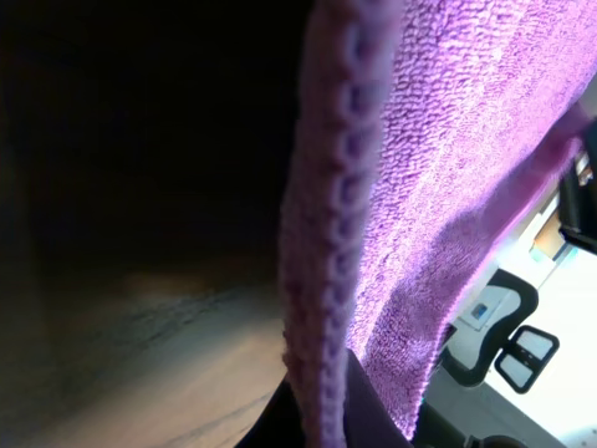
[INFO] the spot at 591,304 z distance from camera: 1927 mm
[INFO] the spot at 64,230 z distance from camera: 47 mm
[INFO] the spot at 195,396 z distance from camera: 97 mm
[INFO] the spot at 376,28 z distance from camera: 57 mm
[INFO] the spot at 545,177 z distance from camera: 247 mm
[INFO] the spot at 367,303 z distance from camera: 148 mm
